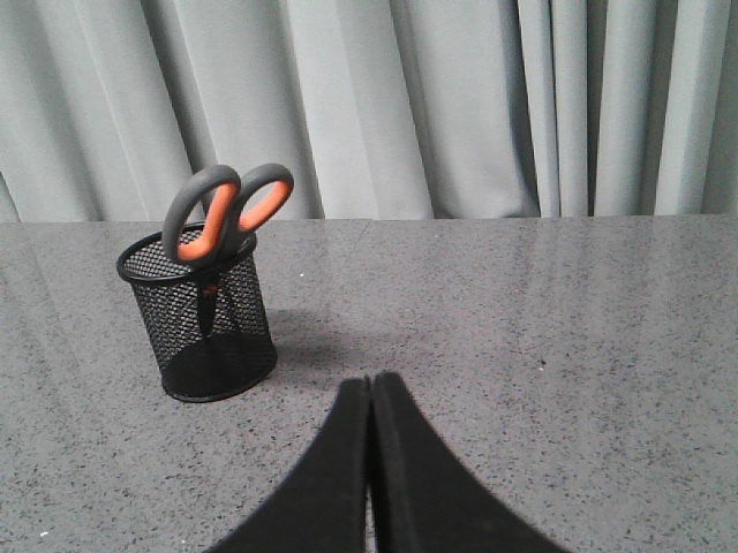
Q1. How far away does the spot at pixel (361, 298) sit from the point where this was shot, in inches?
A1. ~19.0 inches.

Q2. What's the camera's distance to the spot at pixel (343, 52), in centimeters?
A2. ~56.9 centimeters.

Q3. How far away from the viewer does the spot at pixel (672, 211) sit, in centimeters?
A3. ~59.6 centimeters.

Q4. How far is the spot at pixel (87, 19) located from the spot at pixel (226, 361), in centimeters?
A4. ~44.9 centimeters.

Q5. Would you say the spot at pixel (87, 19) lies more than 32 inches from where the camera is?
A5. No.

